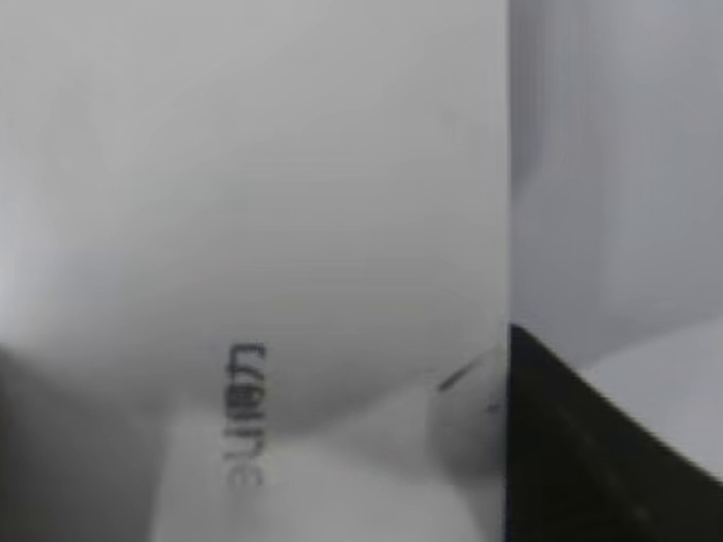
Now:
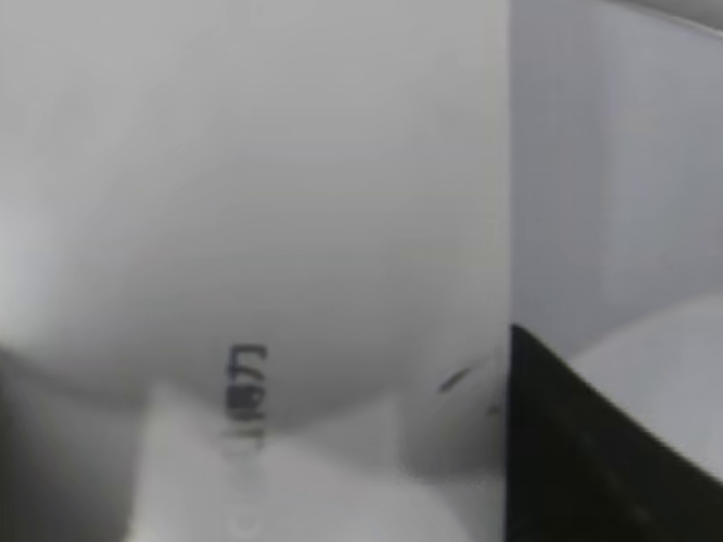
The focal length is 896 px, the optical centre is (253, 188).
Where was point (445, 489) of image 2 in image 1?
moved
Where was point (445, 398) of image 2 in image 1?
moved
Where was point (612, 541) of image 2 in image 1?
on the gripper
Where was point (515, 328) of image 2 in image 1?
on the gripper
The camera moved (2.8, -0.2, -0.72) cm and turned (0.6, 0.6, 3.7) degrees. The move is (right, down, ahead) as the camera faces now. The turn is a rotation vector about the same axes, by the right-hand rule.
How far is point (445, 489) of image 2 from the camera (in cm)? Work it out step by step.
Match in image 1: it moved, so can't triangulate
Estimated depth: about 10.3 cm
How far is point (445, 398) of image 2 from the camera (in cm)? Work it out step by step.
Match in image 1: it moved, so can't triangulate
Estimated depth: about 10.1 cm
